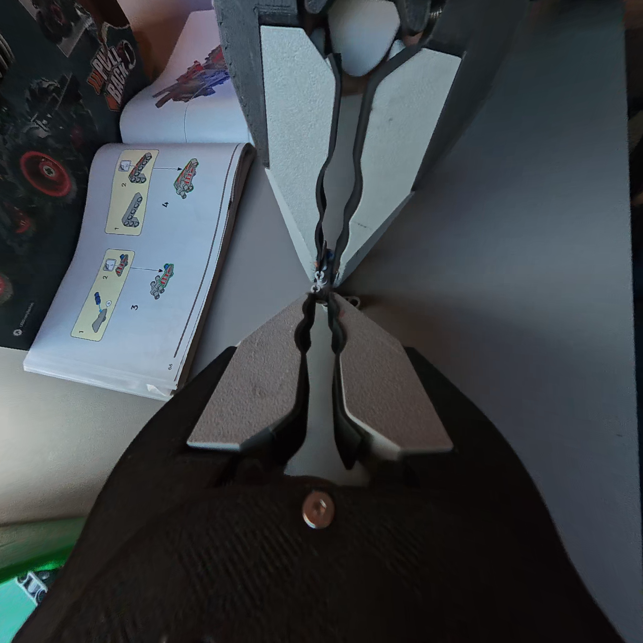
- Is point 531,32 farther from the camera than point 131,15, or is it the other way around?
1: point 531,32
2: point 131,15
- 2
- Who's closer to the camera, point 122,434 or point 253,197?
1: point 122,434
2: point 253,197
- 1
- Which of point 31,217 and point 102,176 is at the greater distance from the camera?
1: point 31,217
2: point 102,176
- 2
- Compute the norm of the vector from point 131,15 to point 31,217.
1: 59.7 cm
2: 30.9 cm
- 2
- camera to point 511,382 distance pls
1: 6.9 cm
2: 14.2 cm
- 2
- Find the real distance, not the image one, between point 102,176 and point 253,197.
1: 12.3 cm
2: 19.1 cm
- 1
- Between point 531,32 and point 511,382, how far is it?
1: 14.2 cm
2: 27.1 cm
- 2
